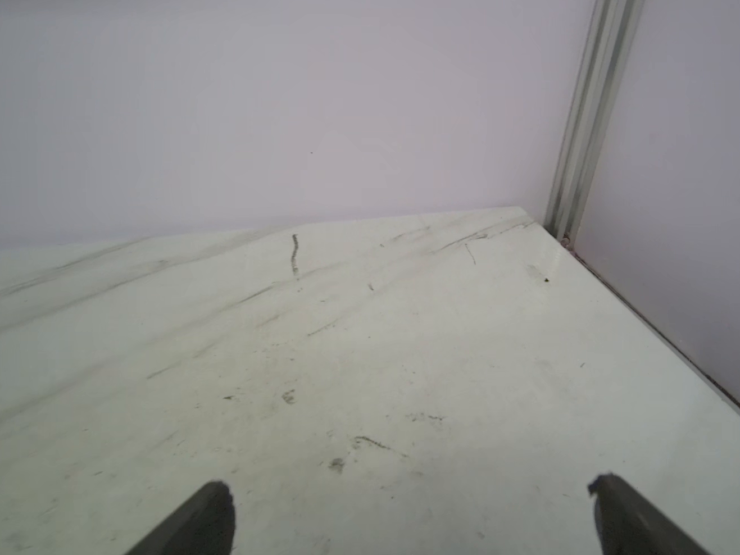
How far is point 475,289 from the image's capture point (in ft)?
1.076

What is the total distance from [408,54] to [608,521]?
1.227ft

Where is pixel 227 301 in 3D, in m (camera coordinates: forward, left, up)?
(0.320, 0.113, -0.019)

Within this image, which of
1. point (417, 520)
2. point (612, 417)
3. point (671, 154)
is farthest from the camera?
point (671, 154)

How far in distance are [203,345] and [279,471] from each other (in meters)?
0.115

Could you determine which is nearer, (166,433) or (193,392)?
(166,433)

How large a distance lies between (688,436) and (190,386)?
0.309m

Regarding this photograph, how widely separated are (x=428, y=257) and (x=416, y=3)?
0.214 meters

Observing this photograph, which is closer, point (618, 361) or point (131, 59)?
point (618, 361)

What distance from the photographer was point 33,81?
1.094 feet

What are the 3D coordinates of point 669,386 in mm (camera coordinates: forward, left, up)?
(237, -205, -69)

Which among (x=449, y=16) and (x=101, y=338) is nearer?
(x=101, y=338)

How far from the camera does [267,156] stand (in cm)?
38.7

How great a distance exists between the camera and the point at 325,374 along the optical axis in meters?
0.256

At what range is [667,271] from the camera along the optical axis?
32.3cm

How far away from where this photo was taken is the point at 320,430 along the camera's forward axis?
0.223 m

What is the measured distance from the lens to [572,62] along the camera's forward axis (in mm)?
381

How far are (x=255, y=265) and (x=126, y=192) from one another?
14.2cm

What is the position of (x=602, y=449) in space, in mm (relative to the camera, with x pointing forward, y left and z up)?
(204, -135, -93)

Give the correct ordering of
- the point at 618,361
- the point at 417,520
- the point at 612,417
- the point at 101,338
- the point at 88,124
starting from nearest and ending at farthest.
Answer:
the point at 417,520 < the point at 612,417 < the point at 618,361 < the point at 101,338 < the point at 88,124

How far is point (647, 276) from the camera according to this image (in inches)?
13.62

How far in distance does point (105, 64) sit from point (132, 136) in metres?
0.052

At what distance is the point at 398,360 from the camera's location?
264mm
